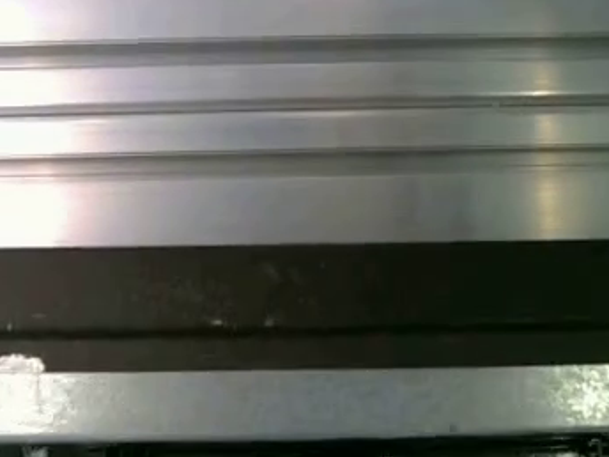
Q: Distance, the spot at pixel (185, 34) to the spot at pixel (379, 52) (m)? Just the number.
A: 0.069
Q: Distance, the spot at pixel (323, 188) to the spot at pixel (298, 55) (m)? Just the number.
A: 0.047
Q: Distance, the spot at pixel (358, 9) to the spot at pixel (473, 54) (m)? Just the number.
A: 0.044
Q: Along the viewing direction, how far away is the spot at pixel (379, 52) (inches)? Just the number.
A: 9.7
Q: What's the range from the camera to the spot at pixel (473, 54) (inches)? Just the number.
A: 9.7
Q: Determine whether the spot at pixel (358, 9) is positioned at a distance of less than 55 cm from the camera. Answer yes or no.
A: yes
